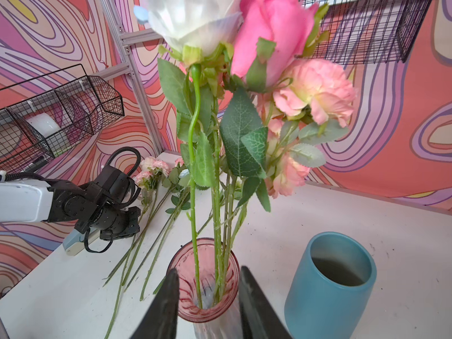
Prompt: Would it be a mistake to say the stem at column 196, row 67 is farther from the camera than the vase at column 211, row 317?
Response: yes

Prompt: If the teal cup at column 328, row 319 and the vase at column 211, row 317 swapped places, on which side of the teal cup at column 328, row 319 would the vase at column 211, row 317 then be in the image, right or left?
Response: right

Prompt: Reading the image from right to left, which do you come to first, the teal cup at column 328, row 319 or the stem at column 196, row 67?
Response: the teal cup

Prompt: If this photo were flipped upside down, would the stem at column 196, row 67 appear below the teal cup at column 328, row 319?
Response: yes

